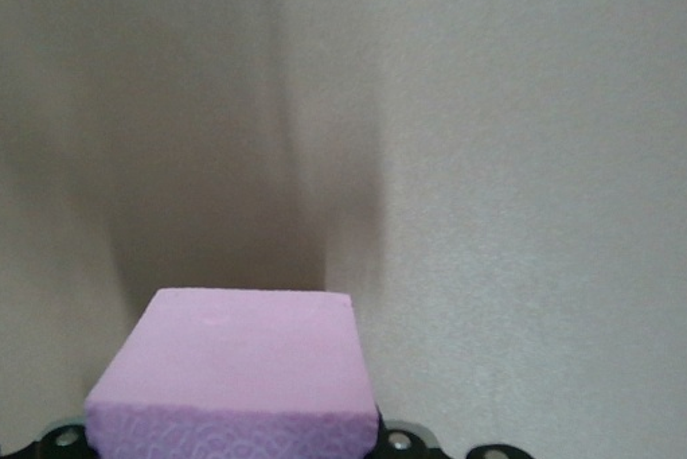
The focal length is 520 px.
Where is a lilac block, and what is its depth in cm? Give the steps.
Pixel: (233, 417)
Opposite edges: (86, 408), (375, 408)
Size in the image = 375 − 86 = 289 px
Physical size ≈ 5.9 cm
Distance from the camera = focal length × physical size ÷ size in the image = 520 × 5.9 ÷ 289 = 10.6 cm
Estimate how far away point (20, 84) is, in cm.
18.3
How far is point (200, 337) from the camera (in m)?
0.130
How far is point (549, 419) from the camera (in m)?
0.188
